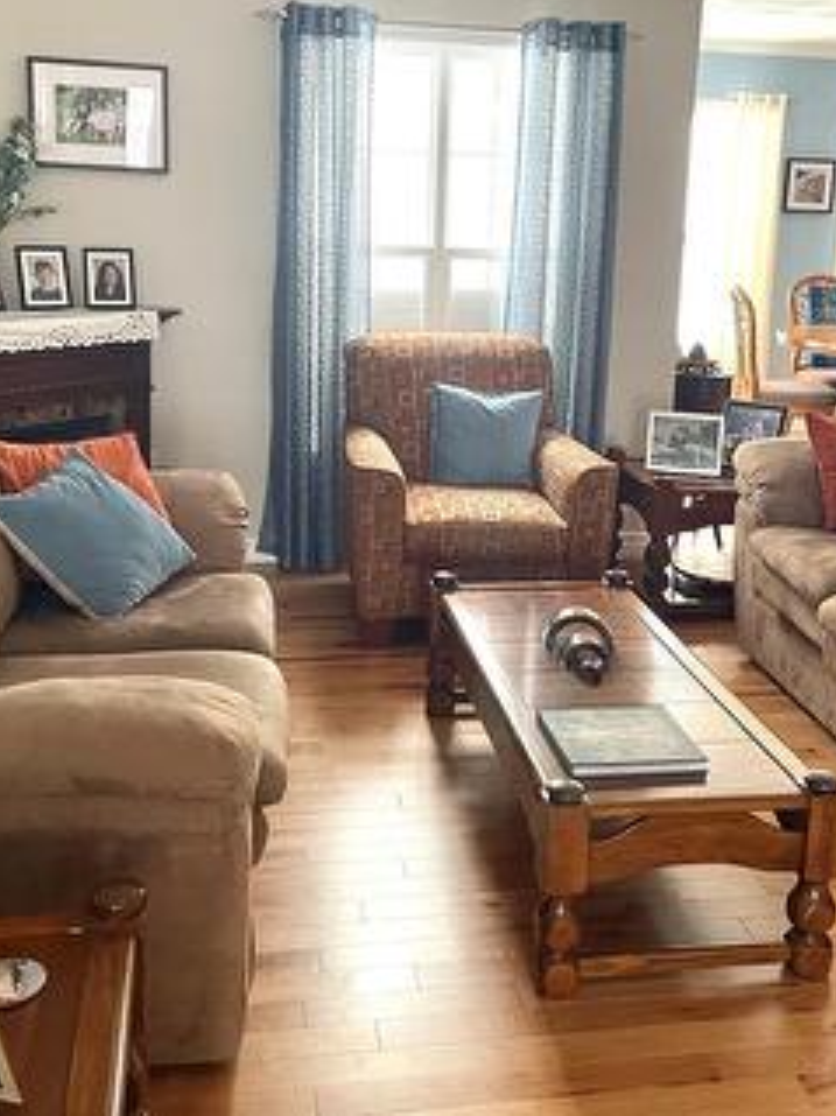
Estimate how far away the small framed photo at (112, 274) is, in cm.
487.5
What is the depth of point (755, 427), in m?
5.145
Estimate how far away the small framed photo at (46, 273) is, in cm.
475.8
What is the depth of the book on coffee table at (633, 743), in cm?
260.7
